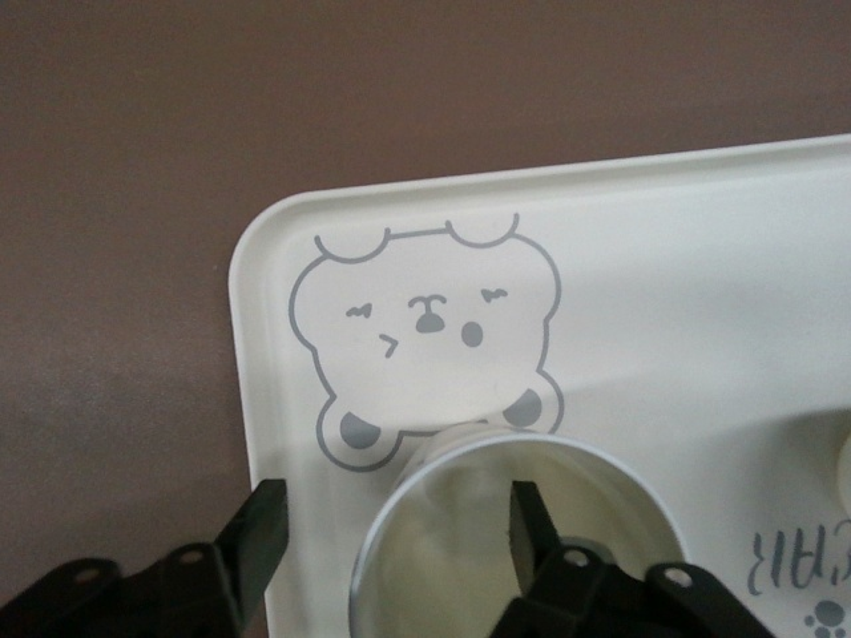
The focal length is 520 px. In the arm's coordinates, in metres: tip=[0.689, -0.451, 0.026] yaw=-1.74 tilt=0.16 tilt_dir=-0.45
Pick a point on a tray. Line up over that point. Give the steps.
Tray: pixel (648, 309)
Going straight down, the gripper lands at: (398, 498)
Gap right in the image ≈ 0.098 m
Gap up in the image ≈ 0.069 m
Image right, in the arm's axes = (cos(yaw), sin(yaw)) = (cos(-1.74), sin(-1.74)) = (-0.168, -0.986)
Image up, in the arm's axes = (-sin(yaw), cos(yaw)) = (0.986, -0.168)
Move = gap right × image right + gap up × image up = 0.098 × (-0.168, -0.986) + 0.069 × (0.986, -0.168) = (0.052, -0.108) m
New position = tip + move = (0.689, -0.451) + (0.052, -0.108) = (0.741, -0.559) m
Length of the move = √(0.052² + (-0.108)²) = 0.120 m
Lined up to begin with (within 0.02 m)? 0.120 ≥ 0.02, so no
